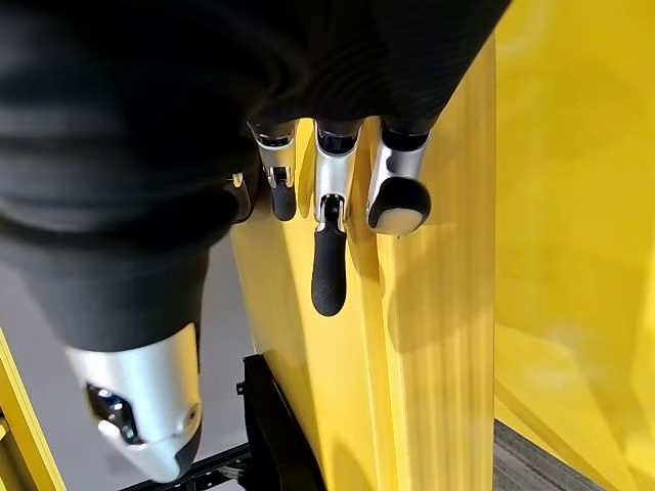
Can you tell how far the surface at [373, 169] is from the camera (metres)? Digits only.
0.115
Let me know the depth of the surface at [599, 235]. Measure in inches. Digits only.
11.7
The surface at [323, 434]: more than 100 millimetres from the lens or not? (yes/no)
Yes.
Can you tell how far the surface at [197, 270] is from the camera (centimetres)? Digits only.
6.2
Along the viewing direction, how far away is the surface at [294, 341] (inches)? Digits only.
10.4
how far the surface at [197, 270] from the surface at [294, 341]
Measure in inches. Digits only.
8.4
